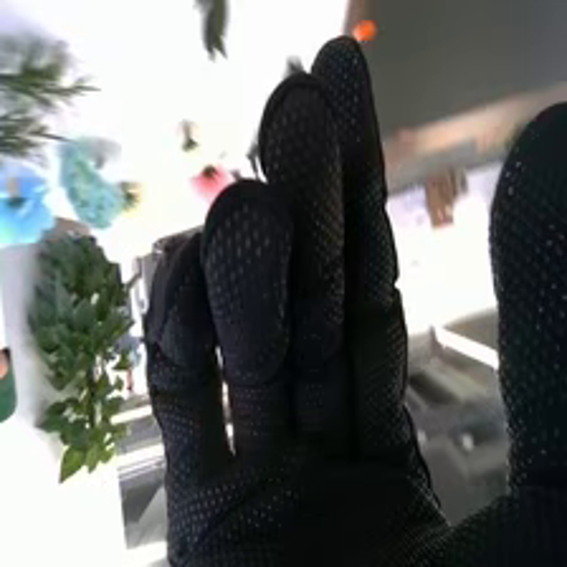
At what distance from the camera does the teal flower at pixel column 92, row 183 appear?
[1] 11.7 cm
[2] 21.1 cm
[2] 21.1 cm
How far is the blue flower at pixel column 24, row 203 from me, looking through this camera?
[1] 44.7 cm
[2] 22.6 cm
[2] 22.6 cm
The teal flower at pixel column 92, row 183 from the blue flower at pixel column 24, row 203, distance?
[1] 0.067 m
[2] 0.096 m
[1] 0.067 m
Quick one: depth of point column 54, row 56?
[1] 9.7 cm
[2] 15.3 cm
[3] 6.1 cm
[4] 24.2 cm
[2] 15.3 cm
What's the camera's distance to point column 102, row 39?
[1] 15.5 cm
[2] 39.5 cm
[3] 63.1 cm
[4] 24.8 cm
[1] 15.5 cm
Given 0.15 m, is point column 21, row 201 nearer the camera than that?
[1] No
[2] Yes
[1] No
